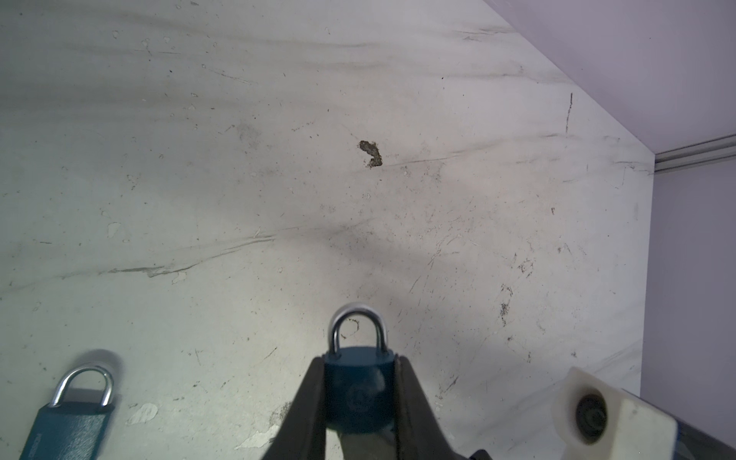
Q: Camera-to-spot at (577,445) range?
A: In this image, the depth of the spot at (577,445) is roughly 12 centimetres.
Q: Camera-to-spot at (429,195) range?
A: In this image, the depth of the spot at (429,195) is roughly 30 centimetres.
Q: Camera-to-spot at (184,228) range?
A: In this image, the depth of the spot at (184,228) is roughly 21 centimetres.
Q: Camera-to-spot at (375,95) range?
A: In this image, the depth of the spot at (375,95) is roughly 29 centimetres.
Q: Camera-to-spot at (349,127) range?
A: In this image, the depth of the spot at (349,127) is roughly 27 centimetres.
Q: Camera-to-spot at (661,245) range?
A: In this image, the depth of the spot at (661,245) is roughly 50 centimetres.
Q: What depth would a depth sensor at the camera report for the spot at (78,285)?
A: Seen from the camera, the spot at (78,285) lies at a depth of 18 centimetres.
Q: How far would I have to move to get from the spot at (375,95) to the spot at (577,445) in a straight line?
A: The 3D distance between the spot at (375,95) and the spot at (577,445) comes to 30 centimetres.
